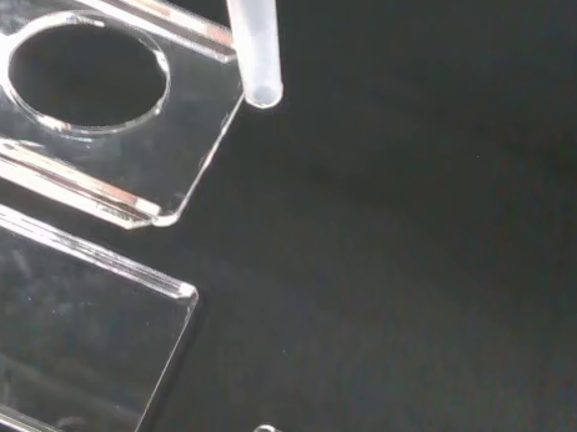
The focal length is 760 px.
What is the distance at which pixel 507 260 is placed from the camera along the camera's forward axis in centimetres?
44.9

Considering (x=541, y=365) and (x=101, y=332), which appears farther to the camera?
(x=541, y=365)

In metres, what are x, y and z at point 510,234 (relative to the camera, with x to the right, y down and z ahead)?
(0.131, 0.011, 0.461)

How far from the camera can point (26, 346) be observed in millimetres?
355

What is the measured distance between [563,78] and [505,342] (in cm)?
22.3

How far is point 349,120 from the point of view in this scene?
48.1 centimetres

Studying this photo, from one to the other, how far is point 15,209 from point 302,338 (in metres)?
0.163

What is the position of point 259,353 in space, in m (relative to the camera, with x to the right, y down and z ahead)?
(-0.015, 0.069, 0.381)

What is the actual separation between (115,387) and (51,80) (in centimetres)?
19.2

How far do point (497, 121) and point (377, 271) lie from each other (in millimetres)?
155

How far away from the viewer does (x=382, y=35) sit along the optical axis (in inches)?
20.85

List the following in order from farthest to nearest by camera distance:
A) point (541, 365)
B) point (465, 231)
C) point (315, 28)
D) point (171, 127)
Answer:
1. point (315, 28)
2. point (465, 231)
3. point (541, 365)
4. point (171, 127)

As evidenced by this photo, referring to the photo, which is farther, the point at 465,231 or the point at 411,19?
the point at 411,19

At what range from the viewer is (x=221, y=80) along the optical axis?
0.224 metres

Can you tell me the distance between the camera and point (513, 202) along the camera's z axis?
1.559 feet

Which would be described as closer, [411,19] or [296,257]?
[296,257]

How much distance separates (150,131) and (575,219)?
1.133 ft

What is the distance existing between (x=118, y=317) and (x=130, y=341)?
1.4 cm

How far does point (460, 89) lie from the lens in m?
0.518

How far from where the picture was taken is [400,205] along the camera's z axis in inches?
17.85

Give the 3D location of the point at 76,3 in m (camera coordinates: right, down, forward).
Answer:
(-0.064, -0.065, 0.229)

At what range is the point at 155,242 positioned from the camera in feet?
1.316

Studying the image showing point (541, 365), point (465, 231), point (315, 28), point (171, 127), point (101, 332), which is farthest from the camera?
point (315, 28)
